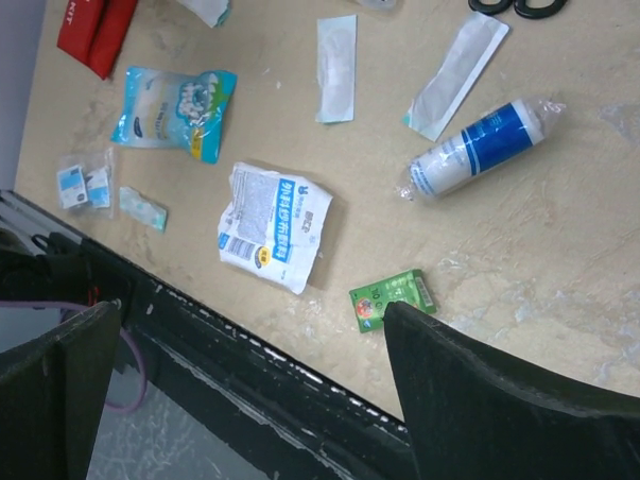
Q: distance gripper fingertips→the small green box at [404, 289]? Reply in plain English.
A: Measured from the fingertips, the small green box at [404, 289] is 21.9cm away.
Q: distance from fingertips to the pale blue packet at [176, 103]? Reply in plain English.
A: The gap from the gripper tips to the pale blue packet at [176, 103] is around 39.1cm.
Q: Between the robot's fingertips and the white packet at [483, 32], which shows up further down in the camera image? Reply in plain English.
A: The robot's fingertips are further down in the camera image.
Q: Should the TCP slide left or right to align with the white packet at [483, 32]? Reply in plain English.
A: In this image, the white packet at [483, 32] sits on the gripper's right.
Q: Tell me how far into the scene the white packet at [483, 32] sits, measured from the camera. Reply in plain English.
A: The white packet at [483, 32] has a depth from the camera of 32.1cm.
